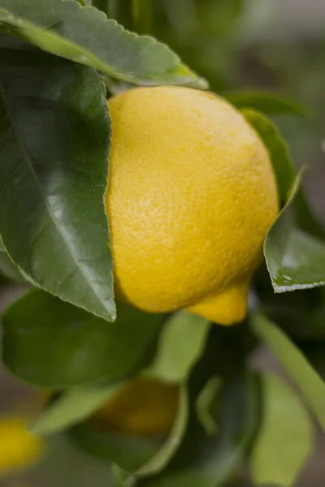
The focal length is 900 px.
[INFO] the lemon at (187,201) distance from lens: 27.9 centimeters
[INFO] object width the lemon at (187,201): 7.3 centimeters
